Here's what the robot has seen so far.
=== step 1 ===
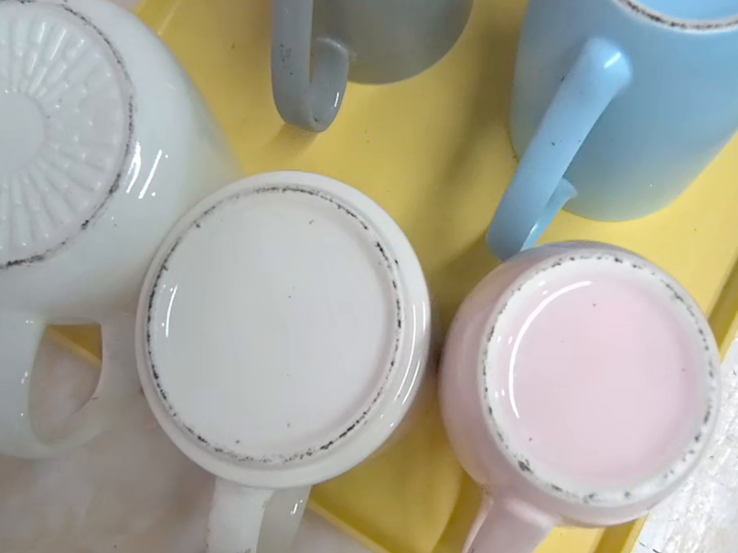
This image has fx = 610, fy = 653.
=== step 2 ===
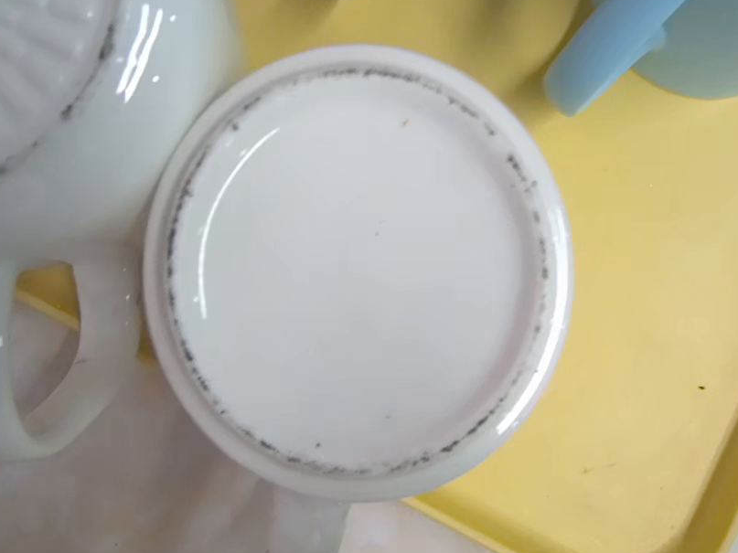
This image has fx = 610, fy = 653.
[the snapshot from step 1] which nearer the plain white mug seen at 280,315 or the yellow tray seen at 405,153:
plain white mug
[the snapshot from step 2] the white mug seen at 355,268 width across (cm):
8
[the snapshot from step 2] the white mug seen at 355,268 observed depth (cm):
11
